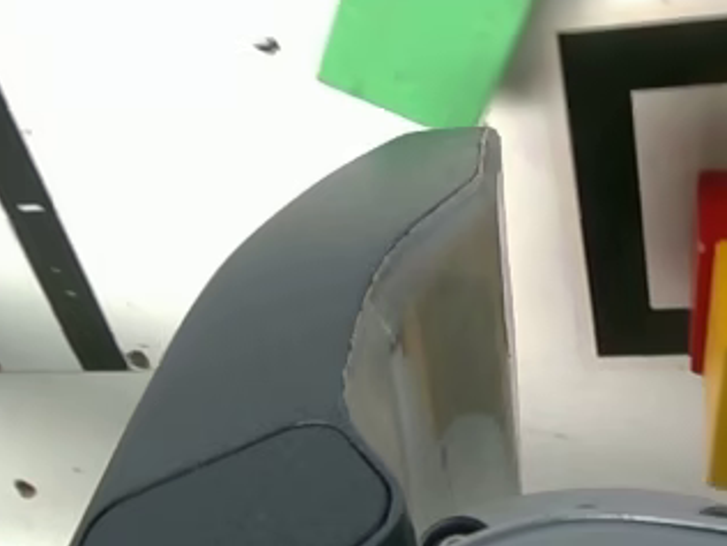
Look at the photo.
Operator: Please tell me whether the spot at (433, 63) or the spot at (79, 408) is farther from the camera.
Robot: the spot at (79, 408)
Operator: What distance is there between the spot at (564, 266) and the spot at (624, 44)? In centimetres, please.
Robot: 7.1 centimetres
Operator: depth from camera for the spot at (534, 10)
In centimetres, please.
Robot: 22.3 centimetres
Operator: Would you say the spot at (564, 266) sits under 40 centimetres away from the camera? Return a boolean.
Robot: true
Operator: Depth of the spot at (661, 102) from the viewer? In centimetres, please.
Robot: 22.7 centimetres
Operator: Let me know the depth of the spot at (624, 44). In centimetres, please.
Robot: 22.2 centimetres
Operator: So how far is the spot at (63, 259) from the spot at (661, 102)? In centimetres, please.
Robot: 20.4 centimetres
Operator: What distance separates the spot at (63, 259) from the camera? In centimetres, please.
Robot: 31.9 centimetres
